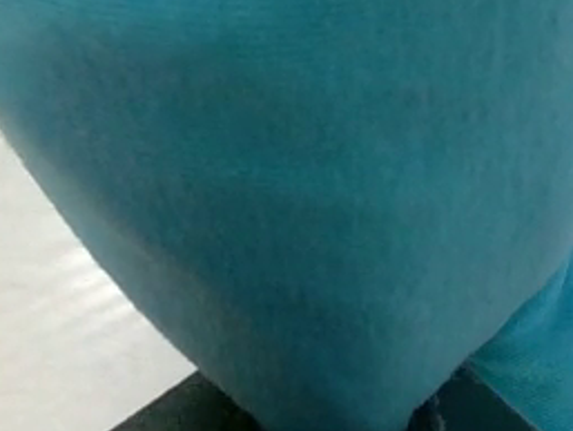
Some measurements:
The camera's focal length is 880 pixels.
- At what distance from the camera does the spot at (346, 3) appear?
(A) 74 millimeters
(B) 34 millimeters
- A
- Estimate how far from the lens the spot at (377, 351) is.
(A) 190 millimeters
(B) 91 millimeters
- B
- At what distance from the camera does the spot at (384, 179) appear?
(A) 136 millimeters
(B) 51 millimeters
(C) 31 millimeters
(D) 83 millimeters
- D
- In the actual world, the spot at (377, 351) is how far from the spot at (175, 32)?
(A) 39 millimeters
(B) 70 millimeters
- A
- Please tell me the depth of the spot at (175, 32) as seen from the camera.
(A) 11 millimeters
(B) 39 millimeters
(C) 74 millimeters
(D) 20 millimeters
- C
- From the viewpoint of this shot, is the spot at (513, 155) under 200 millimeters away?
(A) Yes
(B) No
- A
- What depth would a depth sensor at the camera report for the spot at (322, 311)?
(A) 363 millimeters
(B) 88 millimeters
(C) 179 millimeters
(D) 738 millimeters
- B
